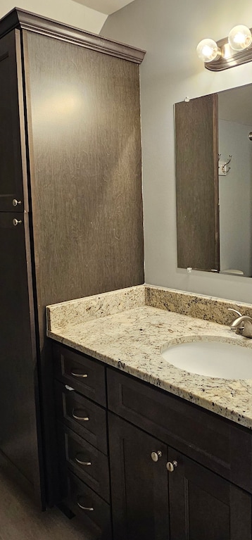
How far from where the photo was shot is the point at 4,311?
1970 mm

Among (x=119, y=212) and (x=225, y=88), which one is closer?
(x=225, y=88)

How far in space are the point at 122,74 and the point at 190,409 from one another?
1.52 metres

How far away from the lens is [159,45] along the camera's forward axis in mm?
1917

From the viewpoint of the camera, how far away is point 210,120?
173 cm

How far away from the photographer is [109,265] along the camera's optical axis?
2001 mm

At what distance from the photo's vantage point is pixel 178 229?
1969mm

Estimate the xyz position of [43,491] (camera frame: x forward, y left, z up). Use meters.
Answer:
(1.89, 0.34, -0.94)

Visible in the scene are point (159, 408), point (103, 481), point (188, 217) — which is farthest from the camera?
point (188, 217)

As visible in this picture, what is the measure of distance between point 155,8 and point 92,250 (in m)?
1.16

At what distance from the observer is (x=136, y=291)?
6.97 ft

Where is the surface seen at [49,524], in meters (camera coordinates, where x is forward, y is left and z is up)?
(1.92, 0.32, -1.09)

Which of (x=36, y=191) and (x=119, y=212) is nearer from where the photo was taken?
(x=36, y=191)

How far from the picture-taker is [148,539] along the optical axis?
1.43 metres

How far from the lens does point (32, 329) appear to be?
177 centimetres

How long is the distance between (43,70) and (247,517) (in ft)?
5.34

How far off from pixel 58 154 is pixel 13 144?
0.58 feet

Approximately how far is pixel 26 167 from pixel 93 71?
1.82 feet

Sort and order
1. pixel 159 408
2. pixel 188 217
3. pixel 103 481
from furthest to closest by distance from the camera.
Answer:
pixel 188 217, pixel 103 481, pixel 159 408

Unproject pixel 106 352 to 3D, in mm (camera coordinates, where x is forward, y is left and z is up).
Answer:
(1485, 62, -278)

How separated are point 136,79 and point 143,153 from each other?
0.35m

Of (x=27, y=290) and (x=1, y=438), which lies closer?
(x=27, y=290)

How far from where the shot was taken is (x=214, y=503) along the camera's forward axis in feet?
3.76
